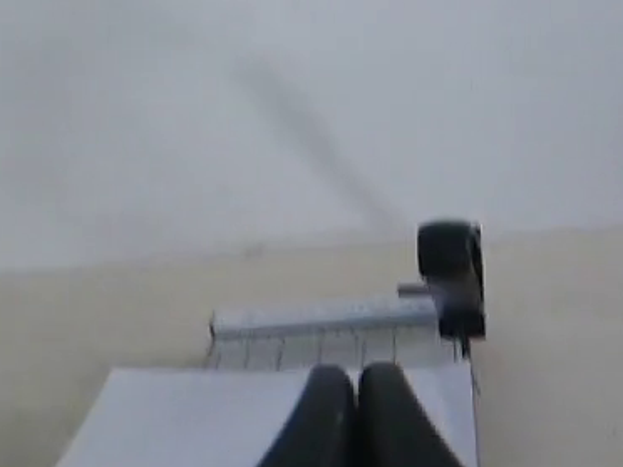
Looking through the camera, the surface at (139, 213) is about 0.737 m away.
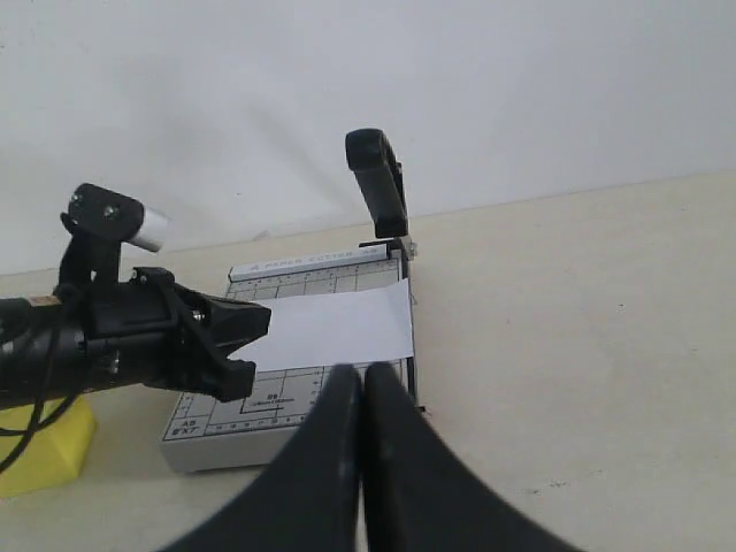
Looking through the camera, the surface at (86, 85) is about 0.626 m away.
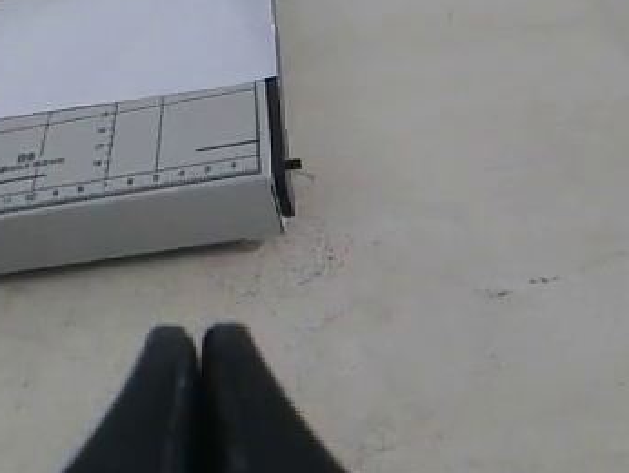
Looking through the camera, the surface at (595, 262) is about 0.322 m away.
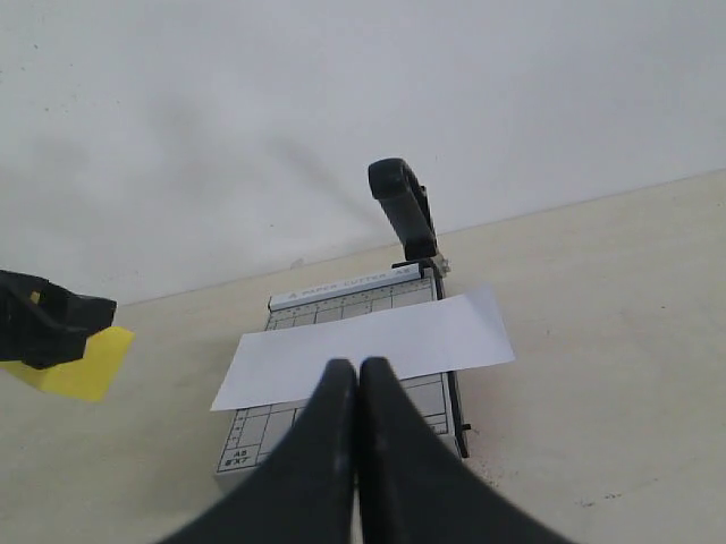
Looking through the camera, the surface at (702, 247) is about 0.516 m away.
